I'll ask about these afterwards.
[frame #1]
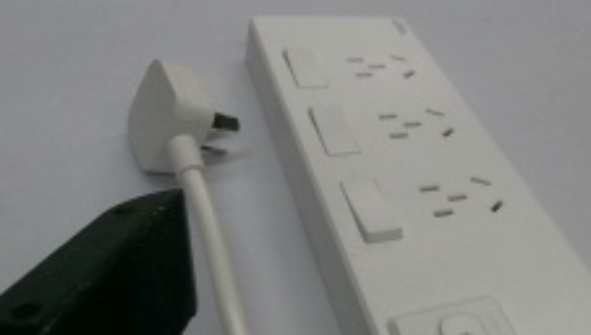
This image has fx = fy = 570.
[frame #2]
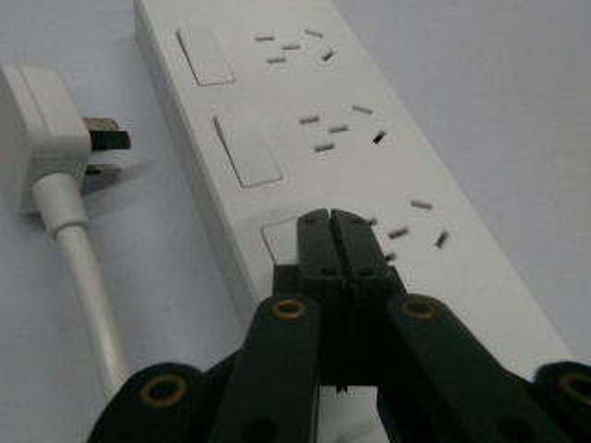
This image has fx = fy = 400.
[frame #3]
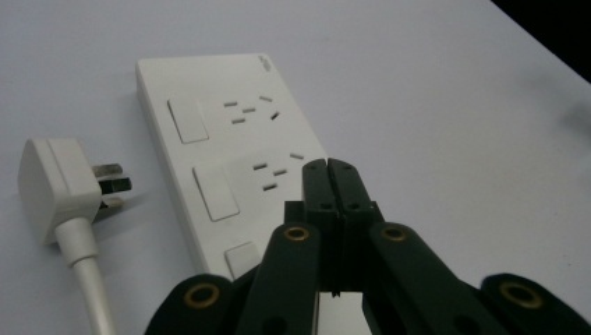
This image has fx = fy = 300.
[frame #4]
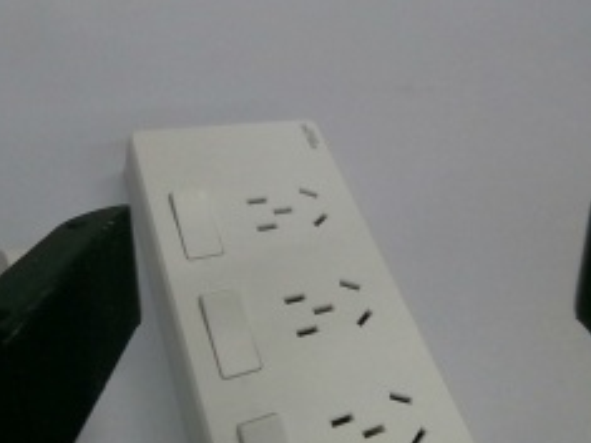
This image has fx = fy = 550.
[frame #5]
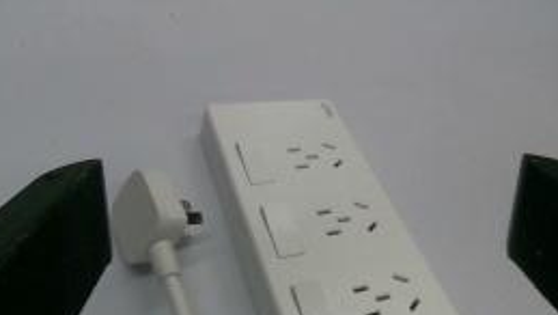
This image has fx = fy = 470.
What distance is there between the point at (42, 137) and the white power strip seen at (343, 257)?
~180 mm

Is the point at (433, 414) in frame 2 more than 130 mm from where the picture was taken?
no

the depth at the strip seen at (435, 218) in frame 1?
~200 mm

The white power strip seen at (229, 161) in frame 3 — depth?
~156 mm

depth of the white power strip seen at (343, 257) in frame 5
~230 mm

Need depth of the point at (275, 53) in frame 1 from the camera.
~268 mm

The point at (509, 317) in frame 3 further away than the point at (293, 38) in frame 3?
no

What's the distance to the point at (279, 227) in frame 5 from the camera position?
~231 mm

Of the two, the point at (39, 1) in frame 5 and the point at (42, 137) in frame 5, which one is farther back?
the point at (39, 1) in frame 5

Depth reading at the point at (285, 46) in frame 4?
~322 mm

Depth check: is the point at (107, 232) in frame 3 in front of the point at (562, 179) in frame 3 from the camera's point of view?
yes

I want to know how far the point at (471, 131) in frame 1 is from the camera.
~241 mm

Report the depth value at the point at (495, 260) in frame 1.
~188 mm

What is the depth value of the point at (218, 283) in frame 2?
~134 mm

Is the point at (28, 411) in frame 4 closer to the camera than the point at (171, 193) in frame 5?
yes

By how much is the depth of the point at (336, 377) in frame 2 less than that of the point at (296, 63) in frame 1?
182 mm

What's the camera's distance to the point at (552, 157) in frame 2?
~206 mm

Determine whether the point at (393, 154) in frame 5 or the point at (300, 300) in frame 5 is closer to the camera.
the point at (300, 300) in frame 5

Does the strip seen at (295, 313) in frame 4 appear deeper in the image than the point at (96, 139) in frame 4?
no

